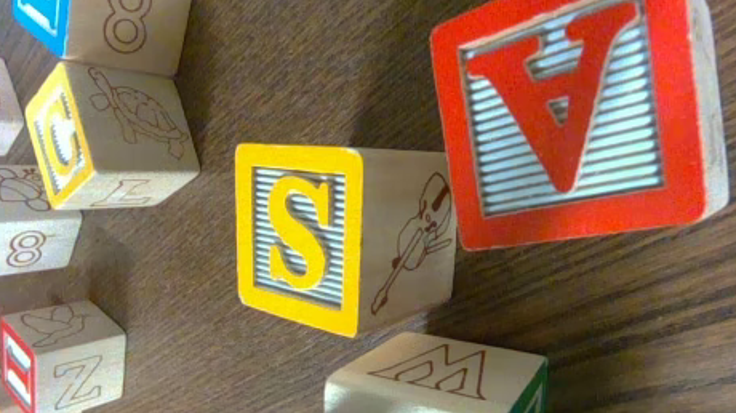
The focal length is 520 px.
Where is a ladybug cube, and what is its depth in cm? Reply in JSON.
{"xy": [111, 135], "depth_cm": 13.3}
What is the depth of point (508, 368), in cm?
9.4
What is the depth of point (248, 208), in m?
0.09
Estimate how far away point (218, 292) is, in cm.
15.8
